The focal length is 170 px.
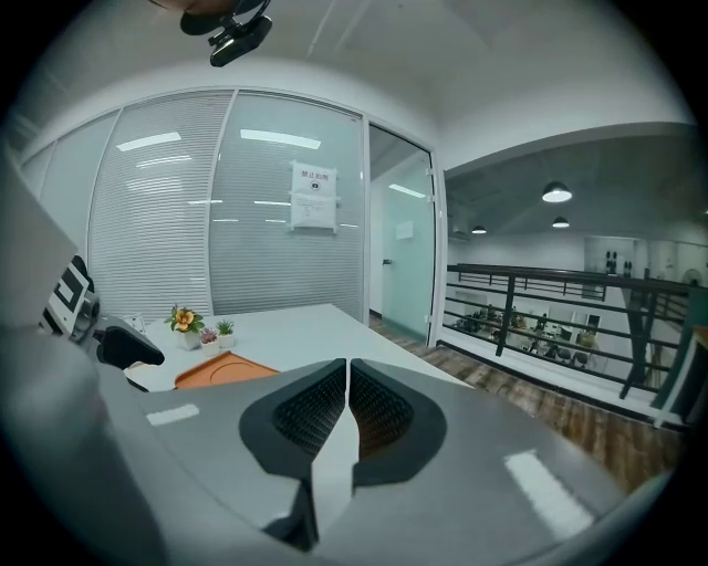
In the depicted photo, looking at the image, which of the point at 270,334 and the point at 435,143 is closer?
the point at 270,334

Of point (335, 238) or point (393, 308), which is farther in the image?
point (393, 308)

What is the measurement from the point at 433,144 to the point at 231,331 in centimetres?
242.6

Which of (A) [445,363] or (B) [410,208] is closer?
(A) [445,363]

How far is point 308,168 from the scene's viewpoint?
1.013 metres

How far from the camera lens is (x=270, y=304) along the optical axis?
103.3 cm

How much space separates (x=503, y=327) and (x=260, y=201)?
2249 mm

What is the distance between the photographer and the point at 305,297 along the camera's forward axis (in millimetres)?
1132

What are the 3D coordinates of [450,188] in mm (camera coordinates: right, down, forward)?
(2366, -2201, 3388)

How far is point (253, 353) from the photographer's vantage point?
0.429 metres

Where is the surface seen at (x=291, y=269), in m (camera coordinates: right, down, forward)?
(-0.400, -0.072, 1.070)

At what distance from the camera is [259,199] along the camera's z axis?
0.923 metres

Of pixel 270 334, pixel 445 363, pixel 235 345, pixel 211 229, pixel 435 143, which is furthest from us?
pixel 435 143

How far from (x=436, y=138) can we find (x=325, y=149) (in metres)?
1.486

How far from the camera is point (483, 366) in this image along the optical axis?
1.245 meters

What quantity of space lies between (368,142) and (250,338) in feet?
5.242

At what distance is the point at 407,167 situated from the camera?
70.06 inches

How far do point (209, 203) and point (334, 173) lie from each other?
85.9 cm

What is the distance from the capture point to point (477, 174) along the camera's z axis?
2.792 m

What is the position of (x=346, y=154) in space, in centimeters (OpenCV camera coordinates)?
(-4.1, -97.8, 112.2)

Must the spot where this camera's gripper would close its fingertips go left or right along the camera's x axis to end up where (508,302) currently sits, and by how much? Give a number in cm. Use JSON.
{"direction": "right", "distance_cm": 145.4}

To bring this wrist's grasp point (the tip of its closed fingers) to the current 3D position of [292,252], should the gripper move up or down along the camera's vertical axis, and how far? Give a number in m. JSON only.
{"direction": "up", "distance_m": 0.234}

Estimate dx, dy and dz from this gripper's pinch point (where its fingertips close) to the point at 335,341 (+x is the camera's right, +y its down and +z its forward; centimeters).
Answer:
(-4.7, 14.7, 42.4)

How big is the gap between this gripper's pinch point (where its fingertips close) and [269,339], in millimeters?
515

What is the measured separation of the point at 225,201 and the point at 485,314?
268.2cm

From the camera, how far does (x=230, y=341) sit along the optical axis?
1.448 feet

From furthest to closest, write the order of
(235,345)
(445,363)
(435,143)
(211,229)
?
(435,143) > (445,363) > (211,229) > (235,345)
